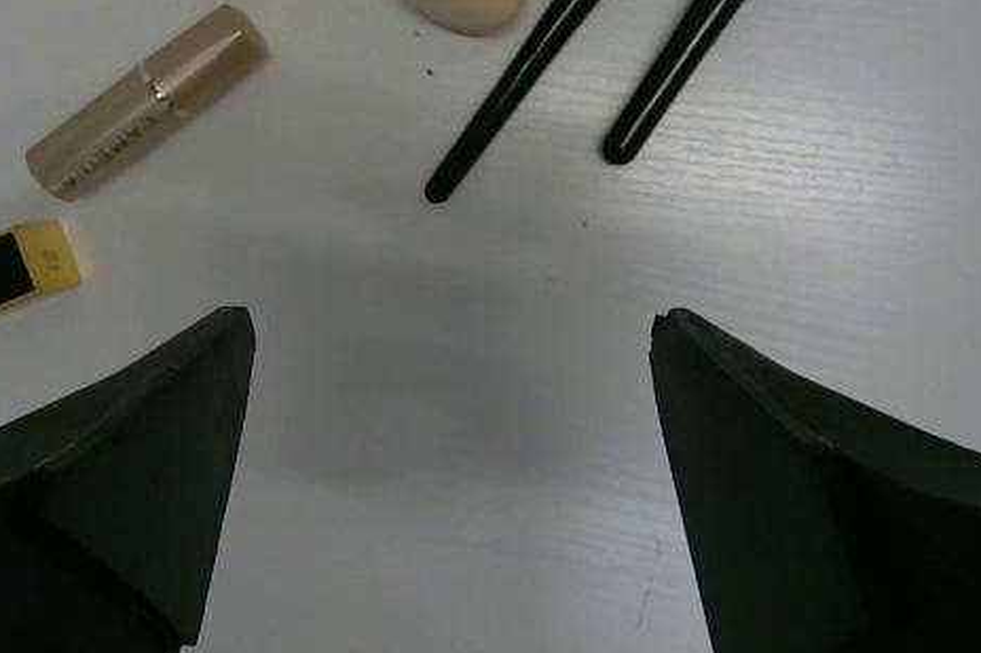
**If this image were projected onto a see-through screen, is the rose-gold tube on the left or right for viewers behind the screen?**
Right

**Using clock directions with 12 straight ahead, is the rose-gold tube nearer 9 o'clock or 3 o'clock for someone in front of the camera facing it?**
3 o'clock

